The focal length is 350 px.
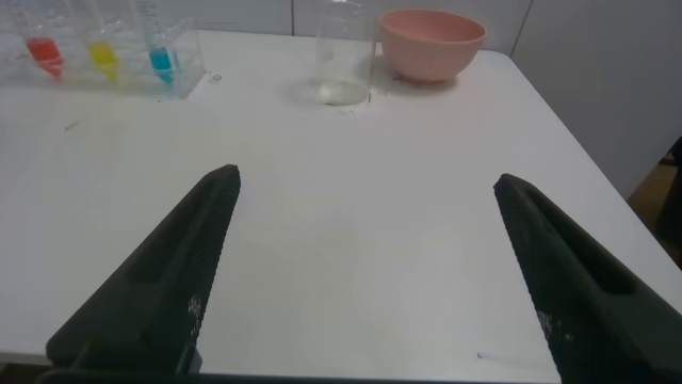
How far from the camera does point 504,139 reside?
1.337ft

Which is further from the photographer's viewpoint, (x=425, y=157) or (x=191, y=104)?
(x=191, y=104)

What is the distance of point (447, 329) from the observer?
0.751 feet

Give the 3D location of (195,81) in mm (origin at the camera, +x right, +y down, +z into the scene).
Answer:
(-192, -153, 463)

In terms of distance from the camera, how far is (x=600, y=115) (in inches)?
27.22

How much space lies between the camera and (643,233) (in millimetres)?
307

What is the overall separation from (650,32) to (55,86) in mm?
916

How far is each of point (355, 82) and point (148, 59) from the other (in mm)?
263

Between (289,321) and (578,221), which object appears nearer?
(289,321)

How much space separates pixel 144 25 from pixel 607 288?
0.467 metres

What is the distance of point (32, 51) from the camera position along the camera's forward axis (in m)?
0.413

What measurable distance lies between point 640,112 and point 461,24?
461mm

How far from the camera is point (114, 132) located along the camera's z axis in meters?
0.377

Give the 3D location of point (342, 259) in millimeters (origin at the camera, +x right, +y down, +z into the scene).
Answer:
(3, 49, 266)

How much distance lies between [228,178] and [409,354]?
6.59 inches

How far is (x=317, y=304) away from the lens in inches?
9.36

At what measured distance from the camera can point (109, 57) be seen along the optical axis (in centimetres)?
42.8

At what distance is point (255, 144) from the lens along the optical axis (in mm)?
372

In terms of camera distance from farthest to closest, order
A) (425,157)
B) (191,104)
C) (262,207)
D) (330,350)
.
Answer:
(191,104) → (425,157) → (262,207) → (330,350)

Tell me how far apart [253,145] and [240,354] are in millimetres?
221

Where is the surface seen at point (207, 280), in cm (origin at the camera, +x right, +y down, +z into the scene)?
(-3.6, 2.3, 9.4)

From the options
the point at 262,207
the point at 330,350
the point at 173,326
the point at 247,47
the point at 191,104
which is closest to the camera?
the point at 173,326

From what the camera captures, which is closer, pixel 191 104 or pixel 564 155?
pixel 564 155
